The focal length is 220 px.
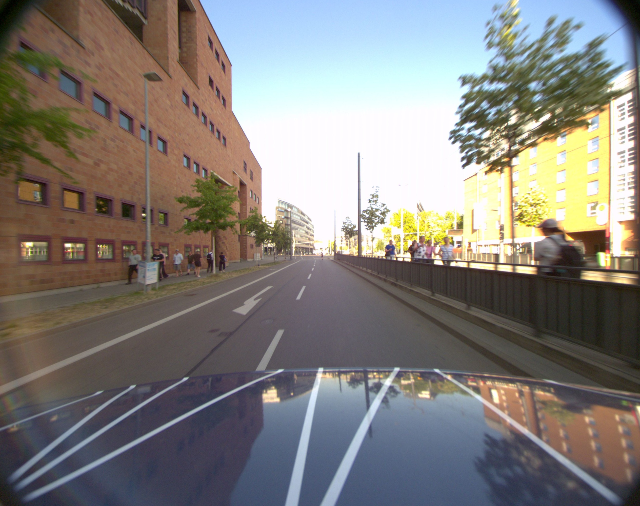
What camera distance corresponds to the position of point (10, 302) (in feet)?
23.0

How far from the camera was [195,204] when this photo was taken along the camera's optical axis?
13.0 m

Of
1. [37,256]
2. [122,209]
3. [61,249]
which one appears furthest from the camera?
[122,209]

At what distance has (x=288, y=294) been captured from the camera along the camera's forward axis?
9181 millimetres

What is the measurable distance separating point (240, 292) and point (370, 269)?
7.25 meters

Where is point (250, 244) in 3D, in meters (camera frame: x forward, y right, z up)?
(39.63, -12.56, 1.90)

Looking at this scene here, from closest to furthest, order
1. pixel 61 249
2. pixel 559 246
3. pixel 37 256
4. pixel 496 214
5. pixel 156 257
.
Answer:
pixel 559 246 → pixel 37 256 → pixel 61 249 → pixel 156 257 → pixel 496 214

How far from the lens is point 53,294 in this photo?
809cm

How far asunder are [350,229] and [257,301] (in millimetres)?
20997

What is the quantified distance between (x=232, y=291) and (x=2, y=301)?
21.7 ft

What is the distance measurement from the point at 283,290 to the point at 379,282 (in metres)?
4.44

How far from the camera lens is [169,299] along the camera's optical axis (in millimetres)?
8531

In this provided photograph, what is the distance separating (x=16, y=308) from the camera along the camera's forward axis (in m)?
6.76

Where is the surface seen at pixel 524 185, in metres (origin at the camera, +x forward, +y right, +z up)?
(39.05, 35.28, 12.05)

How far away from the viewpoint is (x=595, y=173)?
94.4 feet

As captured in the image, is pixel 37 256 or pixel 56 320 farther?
pixel 37 256

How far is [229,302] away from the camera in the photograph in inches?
319

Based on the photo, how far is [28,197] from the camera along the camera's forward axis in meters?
9.44

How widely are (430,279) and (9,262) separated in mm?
12597

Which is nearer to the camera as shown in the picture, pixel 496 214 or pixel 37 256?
pixel 37 256

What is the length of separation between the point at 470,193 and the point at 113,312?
6504 cm

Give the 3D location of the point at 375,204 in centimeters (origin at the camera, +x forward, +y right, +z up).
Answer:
(1582, 381, 358)
